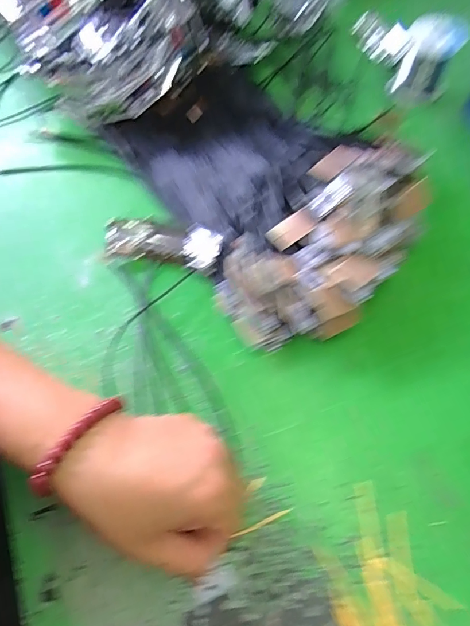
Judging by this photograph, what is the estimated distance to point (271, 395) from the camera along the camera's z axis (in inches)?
12.97

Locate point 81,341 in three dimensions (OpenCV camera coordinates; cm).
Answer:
(-12.5, 2.3, 35.2)

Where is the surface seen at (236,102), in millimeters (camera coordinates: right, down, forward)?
(2, -244, 506)

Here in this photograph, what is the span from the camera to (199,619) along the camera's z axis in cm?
25.7

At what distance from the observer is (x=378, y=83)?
1.787 ft

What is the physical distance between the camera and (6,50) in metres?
0.532

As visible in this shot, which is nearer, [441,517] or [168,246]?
[441,517]

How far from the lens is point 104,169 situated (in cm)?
45.5

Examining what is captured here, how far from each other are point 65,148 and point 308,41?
0.333 meters

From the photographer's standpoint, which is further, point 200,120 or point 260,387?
point 200,120

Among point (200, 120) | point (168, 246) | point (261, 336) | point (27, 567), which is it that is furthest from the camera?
point (200, 120)

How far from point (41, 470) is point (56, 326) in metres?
0.165

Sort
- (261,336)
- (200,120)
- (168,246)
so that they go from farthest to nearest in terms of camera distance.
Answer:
(200,120)
(168,246)
(261,336)

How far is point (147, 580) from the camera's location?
0.266m

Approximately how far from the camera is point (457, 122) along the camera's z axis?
49.9 cm

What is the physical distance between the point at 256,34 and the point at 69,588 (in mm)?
603

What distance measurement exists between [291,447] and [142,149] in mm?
338

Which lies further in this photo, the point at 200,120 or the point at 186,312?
the point at 200,120

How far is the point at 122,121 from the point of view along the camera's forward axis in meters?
0.468

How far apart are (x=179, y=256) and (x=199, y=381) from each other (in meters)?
0.118

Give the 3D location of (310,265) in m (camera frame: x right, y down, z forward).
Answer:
(0.060, -0.038, 0.346)

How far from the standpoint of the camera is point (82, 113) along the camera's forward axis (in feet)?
1.611

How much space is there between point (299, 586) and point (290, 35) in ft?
2.053
